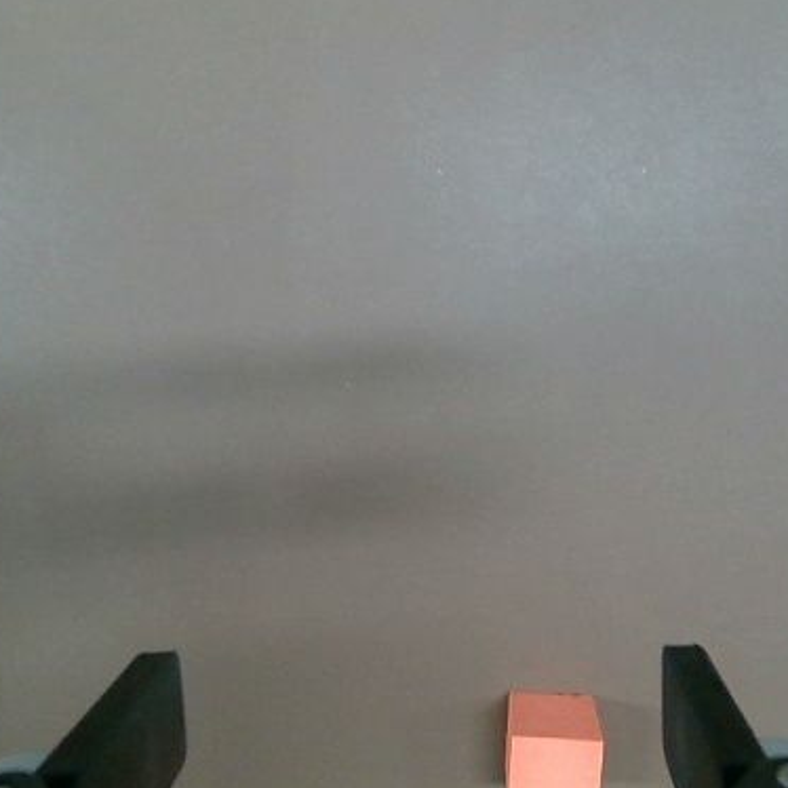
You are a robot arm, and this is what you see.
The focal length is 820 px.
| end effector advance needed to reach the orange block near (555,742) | 0.353 m |
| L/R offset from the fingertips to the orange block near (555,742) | right 0.065 m |
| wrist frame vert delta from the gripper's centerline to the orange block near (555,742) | down 0.237 m |
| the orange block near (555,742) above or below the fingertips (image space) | below |
